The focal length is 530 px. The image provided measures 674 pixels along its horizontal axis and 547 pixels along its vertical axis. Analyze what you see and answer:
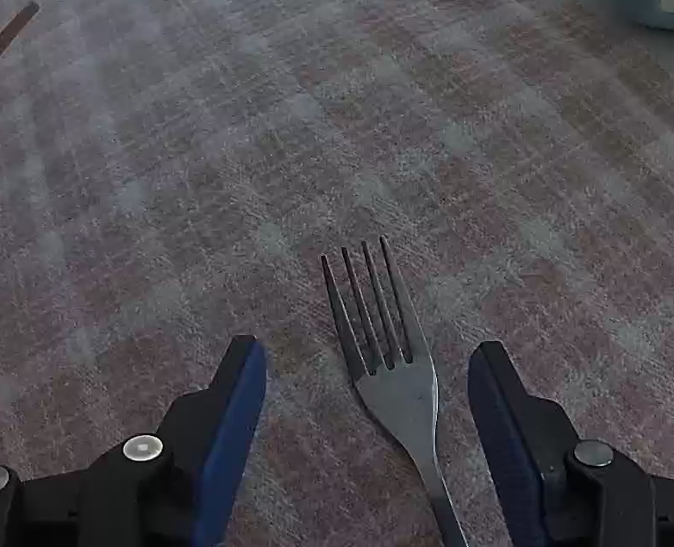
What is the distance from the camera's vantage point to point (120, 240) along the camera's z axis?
187 mm

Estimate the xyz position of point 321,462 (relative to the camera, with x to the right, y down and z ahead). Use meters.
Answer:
(-0.005, 0.055, 0.147)

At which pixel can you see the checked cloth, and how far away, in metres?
(269, 60), 0.219 metres

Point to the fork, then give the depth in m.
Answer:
(400, 387), 0.154 m

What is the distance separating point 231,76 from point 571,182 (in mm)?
147

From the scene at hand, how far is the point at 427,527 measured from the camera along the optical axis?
13.5cm

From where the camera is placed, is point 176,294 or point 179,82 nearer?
point 176,294

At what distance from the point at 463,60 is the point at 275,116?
0.082 meters

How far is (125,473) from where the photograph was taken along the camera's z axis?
0.246 ft

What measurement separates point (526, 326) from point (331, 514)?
81 millimetres

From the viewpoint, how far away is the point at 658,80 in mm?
191

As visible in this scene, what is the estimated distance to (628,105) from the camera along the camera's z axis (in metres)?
0.187

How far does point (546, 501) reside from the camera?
0.072m

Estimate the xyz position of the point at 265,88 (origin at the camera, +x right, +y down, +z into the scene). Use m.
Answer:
(-0.031, -0.077, 0.211)

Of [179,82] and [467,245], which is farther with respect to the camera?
[179,82]

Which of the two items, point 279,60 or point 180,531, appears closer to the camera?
point 180,531

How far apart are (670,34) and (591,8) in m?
0.044

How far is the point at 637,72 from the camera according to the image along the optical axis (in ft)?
0.638

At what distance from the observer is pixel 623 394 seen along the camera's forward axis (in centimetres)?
14.2
